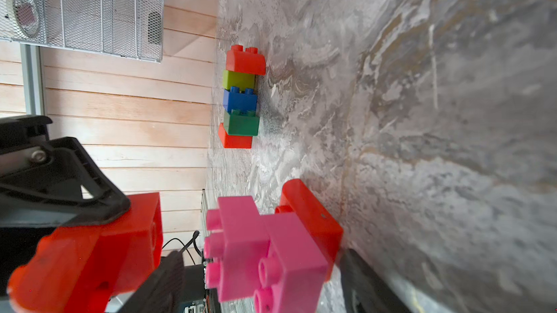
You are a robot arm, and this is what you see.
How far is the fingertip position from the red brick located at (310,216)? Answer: 1.3 inches.
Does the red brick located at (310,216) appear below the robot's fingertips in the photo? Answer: No.
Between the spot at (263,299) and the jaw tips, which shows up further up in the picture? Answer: The jaw tips.
